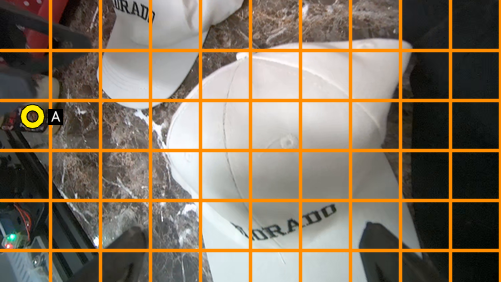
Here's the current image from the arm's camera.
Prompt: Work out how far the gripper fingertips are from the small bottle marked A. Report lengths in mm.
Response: 414 mm.

